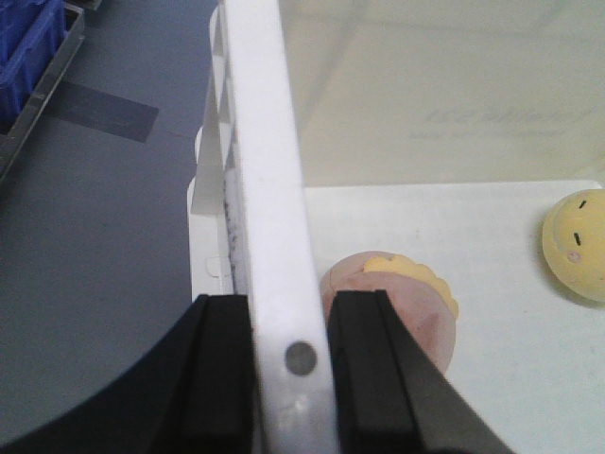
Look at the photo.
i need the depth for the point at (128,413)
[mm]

I'd estimate 68 millimeters.

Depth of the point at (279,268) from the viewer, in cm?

9.8 centimeters, roughly.

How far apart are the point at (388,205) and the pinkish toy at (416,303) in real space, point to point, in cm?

They're about 12.4 centimeters apart.

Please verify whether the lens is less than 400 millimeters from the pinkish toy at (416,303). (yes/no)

Yes

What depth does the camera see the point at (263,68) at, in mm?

Roughly 111 millimeters from the viewpoint.

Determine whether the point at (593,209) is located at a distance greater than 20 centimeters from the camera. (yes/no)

Yes

